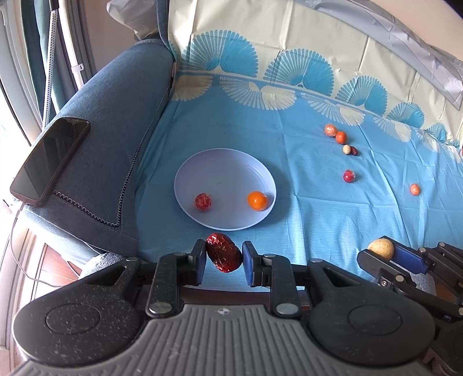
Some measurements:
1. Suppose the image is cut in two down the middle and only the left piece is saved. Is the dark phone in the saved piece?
Yes
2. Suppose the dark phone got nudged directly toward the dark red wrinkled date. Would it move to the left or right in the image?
Right
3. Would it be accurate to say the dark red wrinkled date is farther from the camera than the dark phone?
No
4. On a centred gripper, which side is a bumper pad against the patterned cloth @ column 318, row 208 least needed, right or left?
Left
